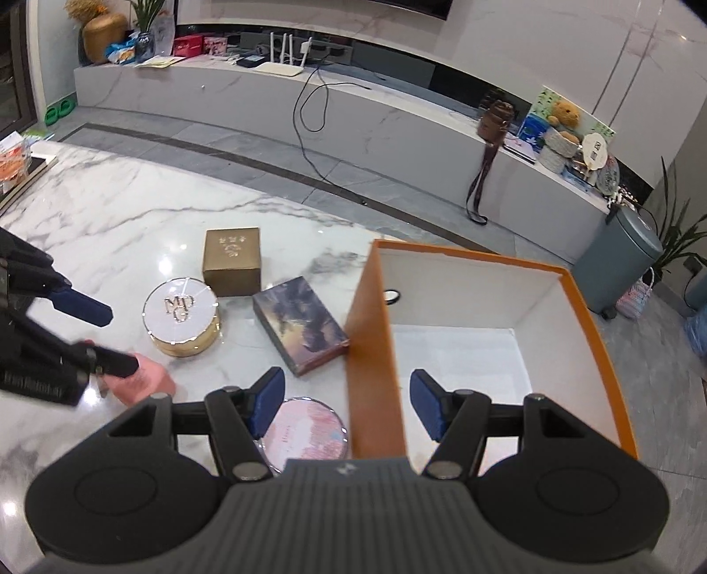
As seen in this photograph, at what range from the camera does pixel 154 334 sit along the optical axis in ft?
0.830

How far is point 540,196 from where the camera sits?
107.7cm

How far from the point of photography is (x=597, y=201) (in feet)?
3.373

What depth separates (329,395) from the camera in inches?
11.15

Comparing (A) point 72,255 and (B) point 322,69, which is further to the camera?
(B) point 322,69

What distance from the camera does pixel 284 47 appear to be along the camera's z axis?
3.634 ft

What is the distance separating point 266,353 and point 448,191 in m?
1.129

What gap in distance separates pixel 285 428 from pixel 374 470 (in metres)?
0.213

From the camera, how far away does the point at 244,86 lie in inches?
44.62

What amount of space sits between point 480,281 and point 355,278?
142mm

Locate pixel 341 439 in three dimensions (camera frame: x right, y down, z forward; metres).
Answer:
(-0.008, 0.114, 0.247)

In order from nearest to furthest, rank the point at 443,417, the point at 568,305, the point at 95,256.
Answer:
the point at 443,417 → the point at 568,305 → the point at 95,256

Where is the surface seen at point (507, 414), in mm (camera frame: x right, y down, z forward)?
(47, 35, 87)

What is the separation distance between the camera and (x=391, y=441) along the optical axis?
172 millimetres

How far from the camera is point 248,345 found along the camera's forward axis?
29.7cm

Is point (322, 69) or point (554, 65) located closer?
point (554, 65)

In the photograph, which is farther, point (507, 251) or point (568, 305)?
point (507, 251)

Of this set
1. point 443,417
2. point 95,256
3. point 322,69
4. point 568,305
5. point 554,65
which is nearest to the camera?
point 443,417

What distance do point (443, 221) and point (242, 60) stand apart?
1.123 m

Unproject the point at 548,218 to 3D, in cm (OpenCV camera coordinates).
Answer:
(78.7, -30.7, 112.4)

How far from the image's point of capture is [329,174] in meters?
1.209

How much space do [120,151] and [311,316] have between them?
145.2 centimetres

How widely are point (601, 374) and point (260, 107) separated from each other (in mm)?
1433
